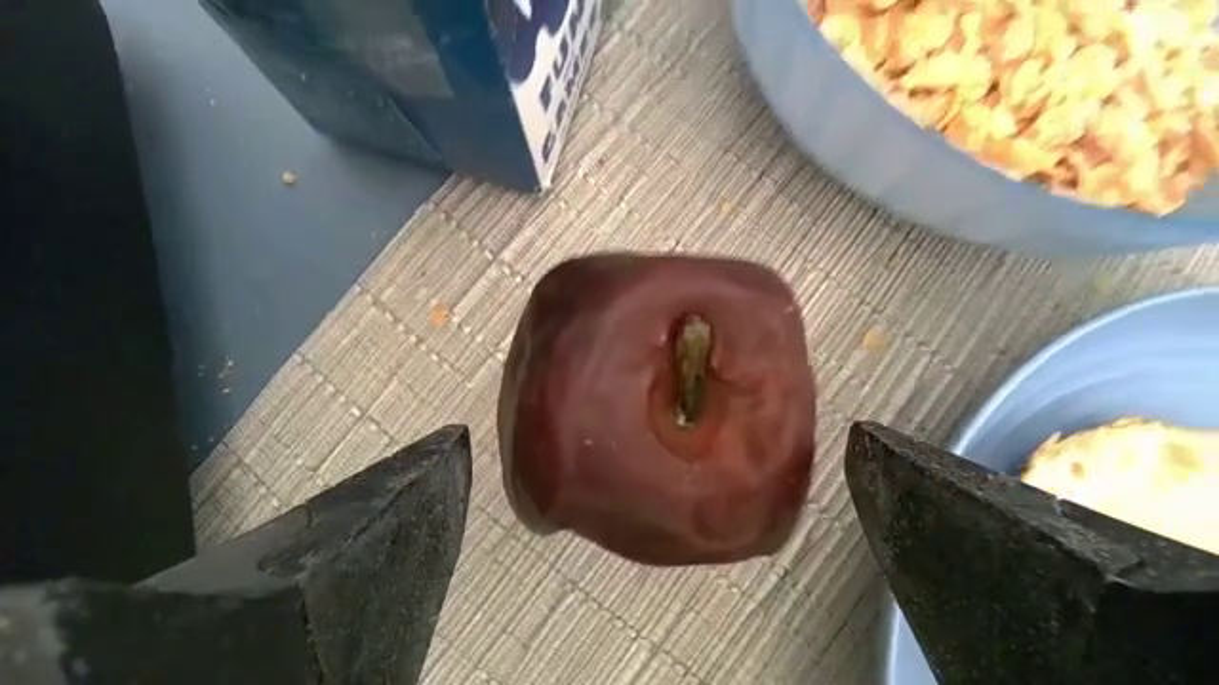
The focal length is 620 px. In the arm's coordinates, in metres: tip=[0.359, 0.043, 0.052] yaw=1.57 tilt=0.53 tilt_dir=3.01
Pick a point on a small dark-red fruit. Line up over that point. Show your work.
Small dark-red fruit: pixel (656, 411)
Spot straight below the gripper: (669, 456)
Error right in the image ≈ -0.002 m
Error up in the image ≈ 0.008 m
Image right, in the arm's axes = (cos(yaw), sin(yaw)) = (cos(1.57), sin(1.57)) = (0.001, 1.000)
Image up, in the arm's axes = (-sin(yaw), cos(yaw)) = (-1.000, 0.001)
Move = error right × image right + error up × image up = -0.002 × (0.001, 1.000) + 0.008 × (-1.000, 0.001) = (-0.008, -0.002) m
Target = tip + move = (0.359, 0.043) + (-0.008, -0.002) = (0.351, 0.041) m
Distance to move = √((-0.008)² + (-0.002)²) = 0.008 m
Already lined up (within 0.02 m)? 0.008 < 0.02, so yes
